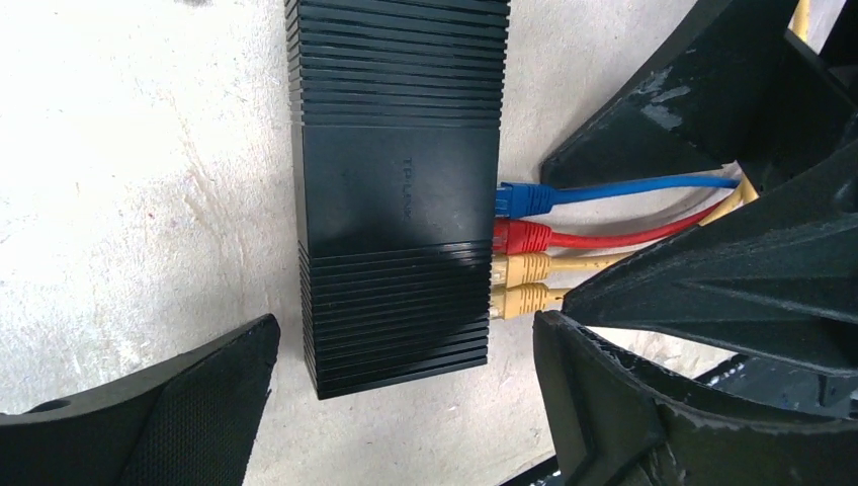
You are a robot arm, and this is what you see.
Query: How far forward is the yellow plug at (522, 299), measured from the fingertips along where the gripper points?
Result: 0.023 m.
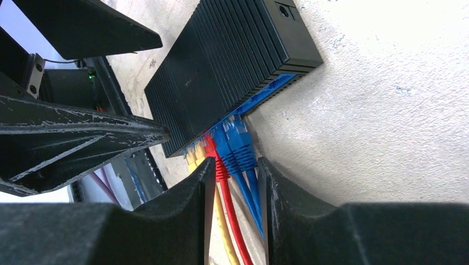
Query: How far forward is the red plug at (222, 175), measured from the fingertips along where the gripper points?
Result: 0.012 m.
